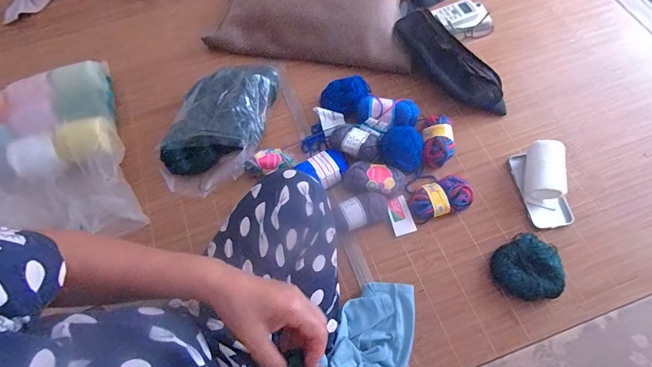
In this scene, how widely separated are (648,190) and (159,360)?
0.837m

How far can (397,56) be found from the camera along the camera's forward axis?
789 millimetres

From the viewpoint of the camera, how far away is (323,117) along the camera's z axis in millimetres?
723

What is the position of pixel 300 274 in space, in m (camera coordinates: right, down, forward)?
(-0.036, 0.128, 0.501)

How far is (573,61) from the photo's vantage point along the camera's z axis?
0.804m

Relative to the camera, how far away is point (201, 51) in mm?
861

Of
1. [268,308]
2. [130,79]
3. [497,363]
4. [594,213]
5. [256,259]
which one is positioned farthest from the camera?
[130,79]

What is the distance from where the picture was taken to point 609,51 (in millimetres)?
813

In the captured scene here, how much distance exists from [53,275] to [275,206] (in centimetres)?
27.7

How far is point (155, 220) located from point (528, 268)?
66.2 cm

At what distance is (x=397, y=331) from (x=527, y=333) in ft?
0.691

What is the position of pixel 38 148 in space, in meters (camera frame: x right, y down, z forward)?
(-0.542, -0.066, 0.667)

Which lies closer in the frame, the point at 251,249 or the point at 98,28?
the point at 251,249

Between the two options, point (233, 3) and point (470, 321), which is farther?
point (233, 3)

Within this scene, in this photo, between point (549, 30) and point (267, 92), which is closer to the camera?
point (267, 92)

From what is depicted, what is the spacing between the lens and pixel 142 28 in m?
0.919

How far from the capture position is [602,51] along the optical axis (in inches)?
32.09

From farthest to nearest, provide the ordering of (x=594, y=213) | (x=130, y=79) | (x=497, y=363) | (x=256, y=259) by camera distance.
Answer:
(x=130, y=79), (x=594, y=213), (x=497, y=363), (x=256, y=259)

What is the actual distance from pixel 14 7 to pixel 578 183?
141.3 centimetres

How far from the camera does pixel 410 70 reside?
786mm

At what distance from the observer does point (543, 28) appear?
850 millimetres

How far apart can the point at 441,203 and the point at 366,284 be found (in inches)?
7.71

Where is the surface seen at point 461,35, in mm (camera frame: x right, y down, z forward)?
(319, -350, 837)
